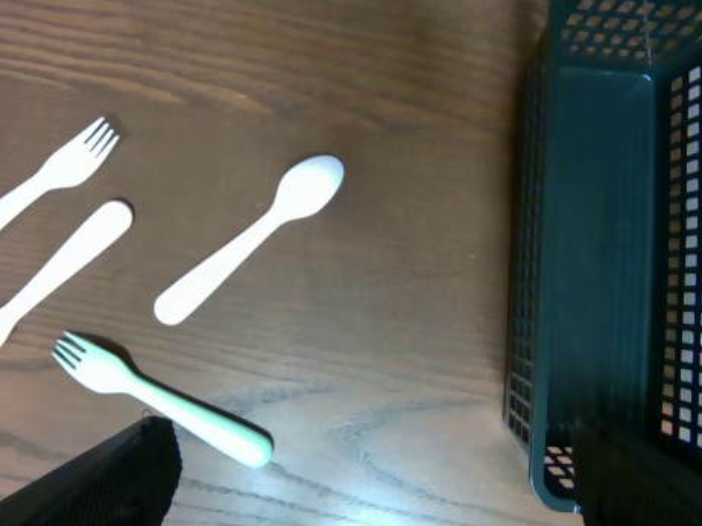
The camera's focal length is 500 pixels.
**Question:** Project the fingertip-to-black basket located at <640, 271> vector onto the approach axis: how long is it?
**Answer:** 9.6 in.

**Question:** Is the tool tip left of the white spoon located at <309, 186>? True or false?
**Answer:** False.

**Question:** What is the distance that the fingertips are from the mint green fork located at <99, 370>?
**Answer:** 11.2 in.

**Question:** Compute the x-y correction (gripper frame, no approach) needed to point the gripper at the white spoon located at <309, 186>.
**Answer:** Left by 1.6 in, down by 1.0 in.

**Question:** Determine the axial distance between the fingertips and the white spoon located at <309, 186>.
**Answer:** 10.0 in.

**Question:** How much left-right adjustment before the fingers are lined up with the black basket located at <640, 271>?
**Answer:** Right by 7.6 in.

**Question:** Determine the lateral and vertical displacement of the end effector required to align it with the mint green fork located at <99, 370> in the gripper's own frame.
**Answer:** Left by 6.8 in, down by 5.0 in.

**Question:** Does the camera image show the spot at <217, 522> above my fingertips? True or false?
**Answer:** False.

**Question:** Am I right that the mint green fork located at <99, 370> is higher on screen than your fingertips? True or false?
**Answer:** True.

